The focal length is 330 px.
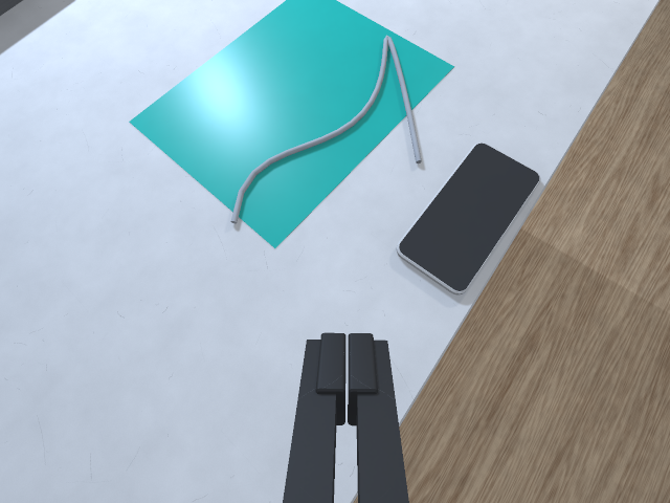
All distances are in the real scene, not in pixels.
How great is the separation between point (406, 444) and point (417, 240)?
100.2 centimetres

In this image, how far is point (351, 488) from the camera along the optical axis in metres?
0.253

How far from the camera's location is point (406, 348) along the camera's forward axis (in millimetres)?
284

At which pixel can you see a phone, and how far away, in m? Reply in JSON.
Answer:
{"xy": [468, 218], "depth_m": 0.311}

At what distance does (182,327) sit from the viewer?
306 mm

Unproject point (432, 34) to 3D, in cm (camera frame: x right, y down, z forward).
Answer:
(12.5, -27.5, 40.7)

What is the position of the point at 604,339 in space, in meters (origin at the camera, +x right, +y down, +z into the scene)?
(0.958, 0.306, 1.117)

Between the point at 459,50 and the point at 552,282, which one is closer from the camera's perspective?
the point at 459,50

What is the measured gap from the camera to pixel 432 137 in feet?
1.165

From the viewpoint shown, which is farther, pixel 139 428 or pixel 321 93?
pixel 321 93

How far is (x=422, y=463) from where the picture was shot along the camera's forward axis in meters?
1.040

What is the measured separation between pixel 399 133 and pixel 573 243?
123.7cm

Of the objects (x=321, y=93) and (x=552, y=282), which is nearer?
(x=321, y=93)

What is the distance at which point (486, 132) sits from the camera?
1.156ft

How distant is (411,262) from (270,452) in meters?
0.199

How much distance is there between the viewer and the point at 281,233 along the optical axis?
0.330m

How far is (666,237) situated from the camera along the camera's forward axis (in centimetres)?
122.0

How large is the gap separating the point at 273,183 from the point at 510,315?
44.34 inches
